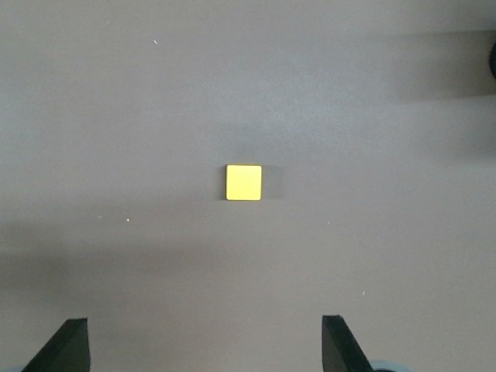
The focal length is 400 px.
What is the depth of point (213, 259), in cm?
62.6
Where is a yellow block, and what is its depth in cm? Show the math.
Location: (244, 177)
Edge pixels: (226, 182), (260, 182)
Span in the image = 260 − 226 = 34 px
True span ≈ 4.8 cm
Depth = focal length × true span ÷ span in the image = 400 × 4.8 ÷ 34 = 56.5 cm
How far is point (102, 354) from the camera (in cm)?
63.8
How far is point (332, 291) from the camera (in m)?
0.631
